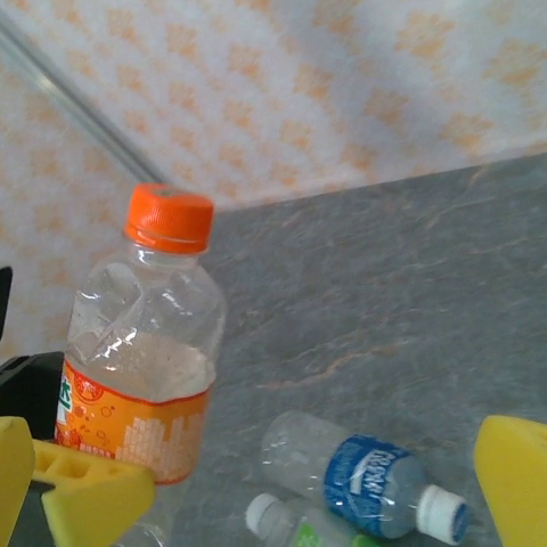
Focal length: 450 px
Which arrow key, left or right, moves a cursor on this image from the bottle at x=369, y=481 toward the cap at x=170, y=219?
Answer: Left.
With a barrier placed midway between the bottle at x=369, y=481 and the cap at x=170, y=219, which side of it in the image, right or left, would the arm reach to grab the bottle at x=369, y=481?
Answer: Right.
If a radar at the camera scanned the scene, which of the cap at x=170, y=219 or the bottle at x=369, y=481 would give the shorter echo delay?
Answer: The cap.
